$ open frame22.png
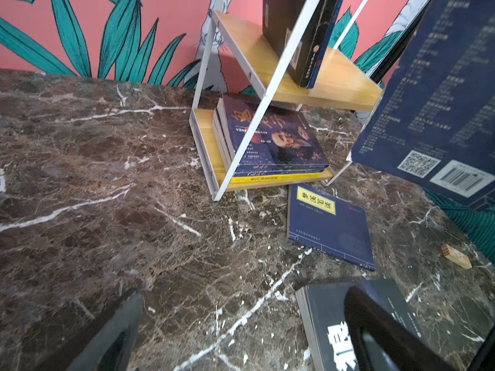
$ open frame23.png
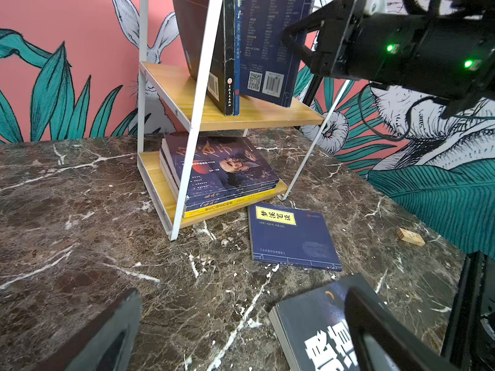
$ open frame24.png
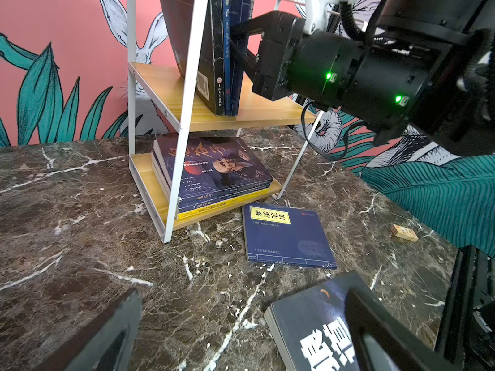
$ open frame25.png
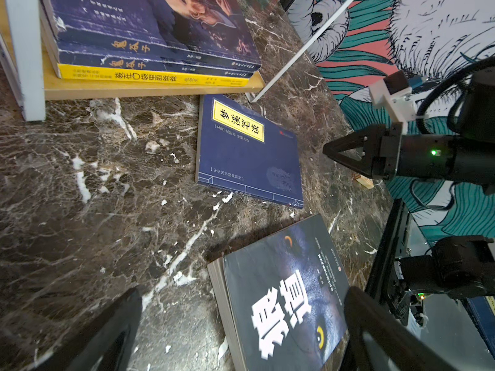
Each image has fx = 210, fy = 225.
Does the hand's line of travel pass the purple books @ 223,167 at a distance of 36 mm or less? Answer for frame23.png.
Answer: no
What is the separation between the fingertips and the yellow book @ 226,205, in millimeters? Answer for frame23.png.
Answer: I estimate 308 mm.
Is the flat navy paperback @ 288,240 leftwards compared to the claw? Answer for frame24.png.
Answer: no
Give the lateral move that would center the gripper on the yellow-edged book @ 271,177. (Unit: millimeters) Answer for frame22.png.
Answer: Maybe 62 mm to the right.
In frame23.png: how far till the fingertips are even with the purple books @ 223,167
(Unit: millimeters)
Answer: It's 325 mm.
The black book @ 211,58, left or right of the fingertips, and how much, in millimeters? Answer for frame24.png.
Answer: I'd say 29 mm to the left.
